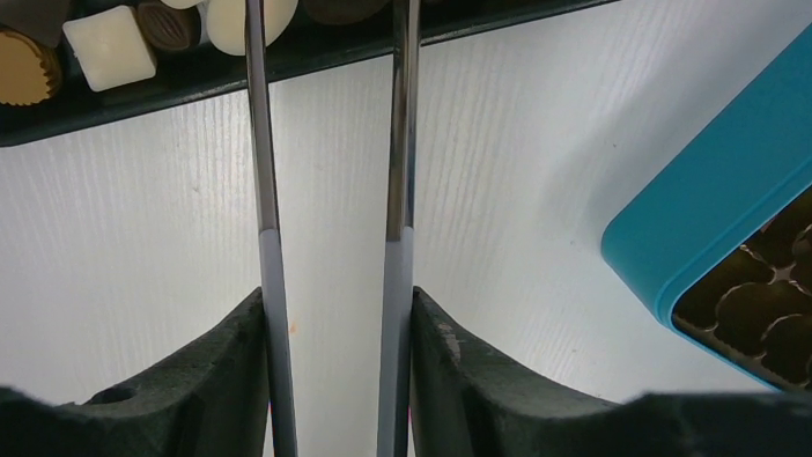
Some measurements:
Input: In a sideways sweep starting at the far right edge of the camera view, does the gripper line up with the white block at (115, 54) after or before its current spot? Return JSON.
Output: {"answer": "after"}
Input: If you had to nudge the white block at (115, 54) into the gripper's reach, which direction, right or left, in the camera frame would you nudge it? Return JSON.
Output: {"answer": "right"}
